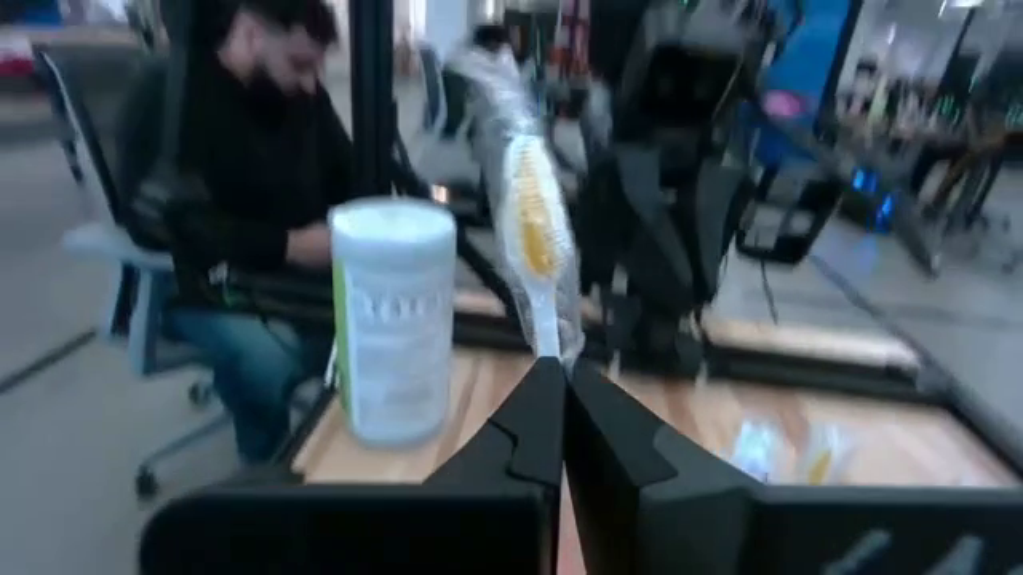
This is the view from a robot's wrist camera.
the white labelled bottle seen at 392,233 physical width (centimetres) ... 10.1
depth at the white labelled bottle seen at 392,233 (centimetres) ... 42.5
measured distance the white labelled bottle seen at 392,233 to the toothbrush seen at 534,218 (centimetres) ... 30.1
the white labelled bottle seen at 392,233 major axis length (centimetres) ... 23.5
the toothbrush seen at 534,218 depth (centimetres) ... 14.4
